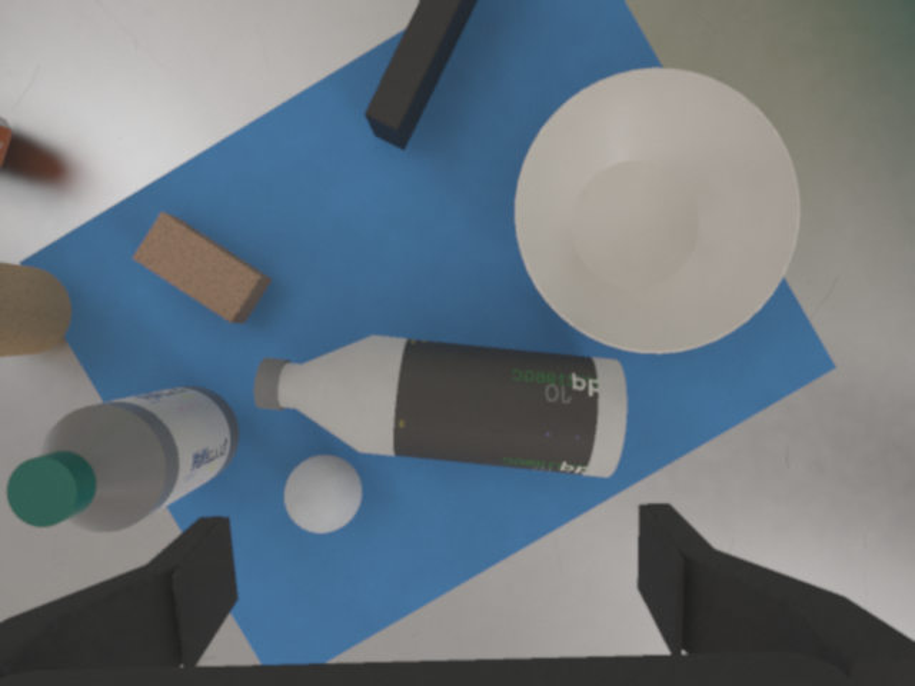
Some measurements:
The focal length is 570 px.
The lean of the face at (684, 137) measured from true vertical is 46 deg.
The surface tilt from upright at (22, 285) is 1 deg.
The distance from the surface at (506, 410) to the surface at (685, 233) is 17.0 cm.
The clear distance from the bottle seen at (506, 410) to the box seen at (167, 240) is 3.4 cm.
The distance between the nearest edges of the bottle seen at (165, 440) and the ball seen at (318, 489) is 4.3 cm.
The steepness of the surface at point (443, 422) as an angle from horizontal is 12 deg.
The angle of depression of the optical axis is 88 deg.
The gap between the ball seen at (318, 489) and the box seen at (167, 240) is 9.6 cm.
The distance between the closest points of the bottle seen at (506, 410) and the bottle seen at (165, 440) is 3.1 cm.
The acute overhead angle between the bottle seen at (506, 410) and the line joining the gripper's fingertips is 8 deg.
